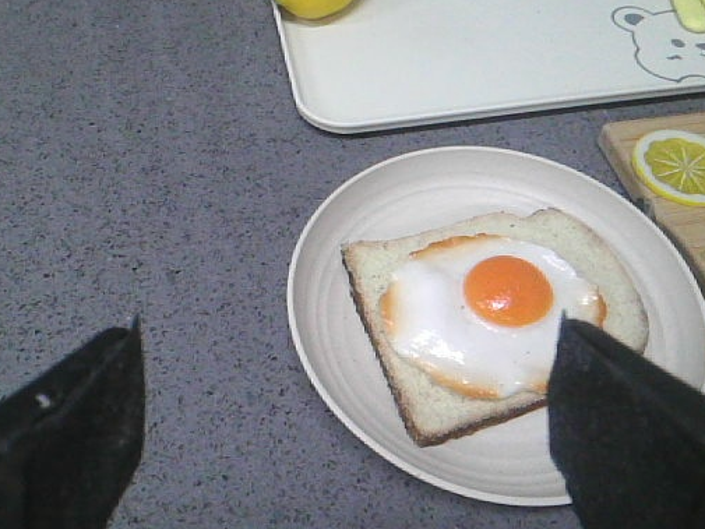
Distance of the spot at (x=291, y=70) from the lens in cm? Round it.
44 centimetres
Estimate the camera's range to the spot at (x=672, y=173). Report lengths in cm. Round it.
39 centimetres
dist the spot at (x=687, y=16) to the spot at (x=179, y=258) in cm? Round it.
42 centimetres
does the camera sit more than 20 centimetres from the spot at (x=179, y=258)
yes
